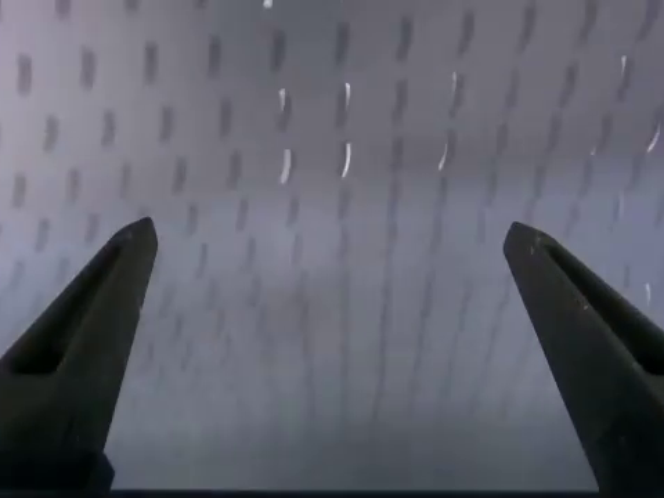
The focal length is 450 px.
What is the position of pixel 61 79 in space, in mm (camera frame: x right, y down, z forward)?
(-124, -78, 202)

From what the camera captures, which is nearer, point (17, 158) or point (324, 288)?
point (17, 158)

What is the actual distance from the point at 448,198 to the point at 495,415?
0.205m

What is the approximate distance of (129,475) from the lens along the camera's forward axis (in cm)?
35.3

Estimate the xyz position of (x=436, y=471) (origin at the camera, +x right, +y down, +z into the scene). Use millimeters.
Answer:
(84, 181, 378)

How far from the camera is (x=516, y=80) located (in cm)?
23.2

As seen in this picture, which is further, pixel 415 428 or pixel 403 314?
pixel 415 428

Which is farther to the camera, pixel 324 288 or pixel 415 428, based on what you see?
pixel 415 428

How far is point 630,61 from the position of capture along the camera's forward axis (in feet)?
0.765

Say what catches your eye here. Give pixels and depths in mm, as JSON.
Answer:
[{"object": "pegboard back wall", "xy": [316, 140], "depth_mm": 235}]

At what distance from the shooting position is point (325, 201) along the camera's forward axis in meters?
0.254

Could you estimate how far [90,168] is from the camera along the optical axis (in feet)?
0.738

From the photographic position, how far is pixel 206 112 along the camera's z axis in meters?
0.220

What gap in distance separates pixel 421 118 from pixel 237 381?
210 millimetres

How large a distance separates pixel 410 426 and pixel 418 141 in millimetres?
232

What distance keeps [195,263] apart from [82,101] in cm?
10.2

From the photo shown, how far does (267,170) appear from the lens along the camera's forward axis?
0.240 meters

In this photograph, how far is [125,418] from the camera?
12.58 inches
